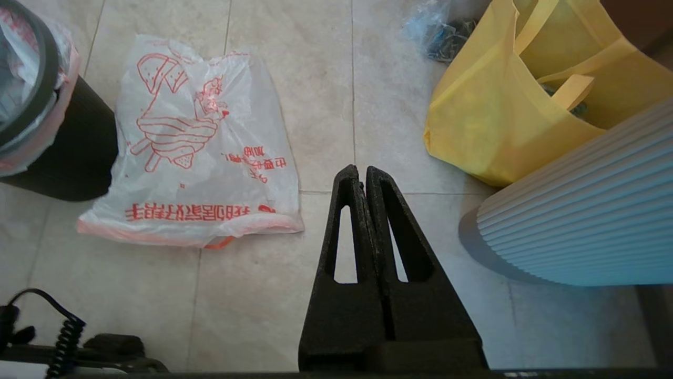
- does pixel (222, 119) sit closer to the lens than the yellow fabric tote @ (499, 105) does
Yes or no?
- no
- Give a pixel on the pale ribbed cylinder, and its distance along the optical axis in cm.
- (583, 210), 38 centimeters
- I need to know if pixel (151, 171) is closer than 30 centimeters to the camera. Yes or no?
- no
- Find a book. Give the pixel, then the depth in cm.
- I can't find the book in this picture.
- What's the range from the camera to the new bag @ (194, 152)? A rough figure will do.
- 61 centimeters
